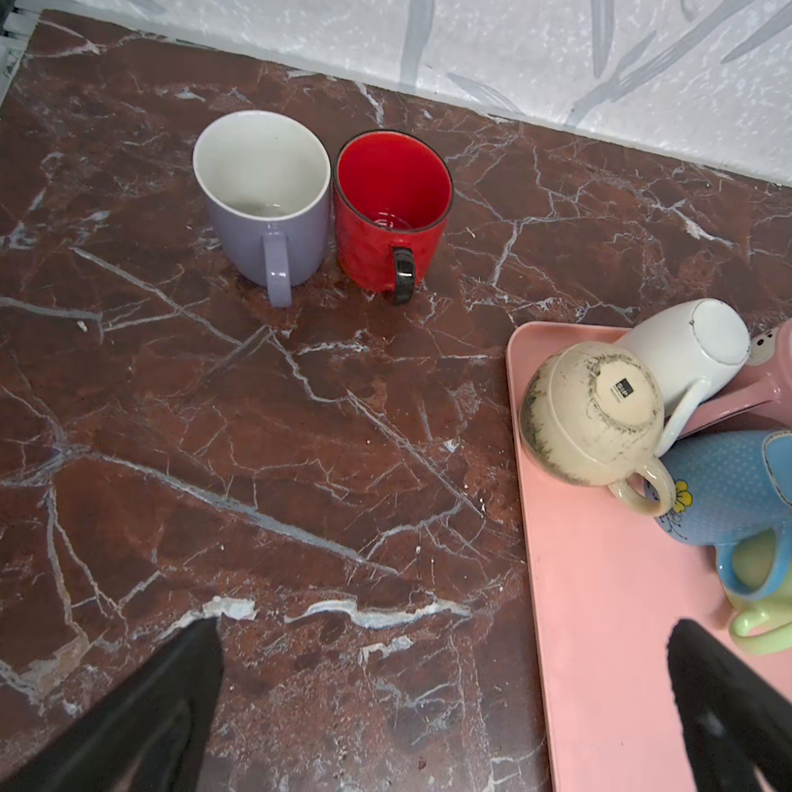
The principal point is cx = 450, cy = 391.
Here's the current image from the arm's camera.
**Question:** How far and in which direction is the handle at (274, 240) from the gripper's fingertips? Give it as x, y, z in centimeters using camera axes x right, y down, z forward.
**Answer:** (-11.6, -14.6, 20.1)

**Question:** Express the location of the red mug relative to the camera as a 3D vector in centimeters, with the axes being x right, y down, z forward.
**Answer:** (-4.7, -16.5, 36.6)

